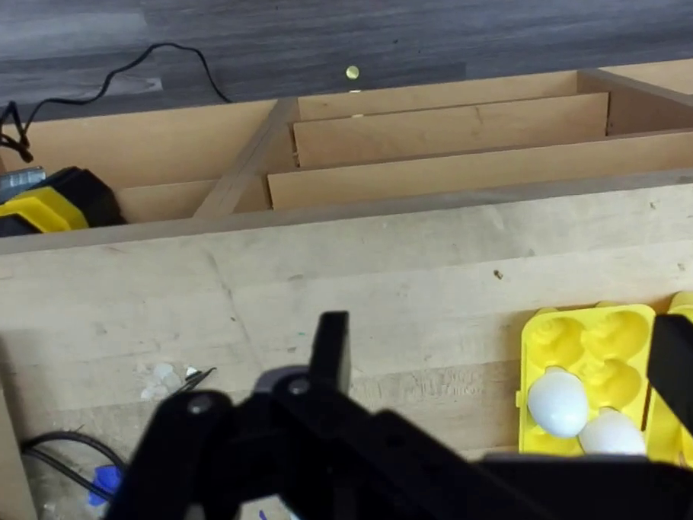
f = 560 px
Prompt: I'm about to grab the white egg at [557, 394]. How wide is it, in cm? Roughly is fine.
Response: 5 cm

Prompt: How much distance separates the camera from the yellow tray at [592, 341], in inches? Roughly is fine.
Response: 17 in

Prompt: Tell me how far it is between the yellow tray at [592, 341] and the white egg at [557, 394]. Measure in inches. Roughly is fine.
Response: 2 in

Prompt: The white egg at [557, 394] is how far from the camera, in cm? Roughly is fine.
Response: 42 cm

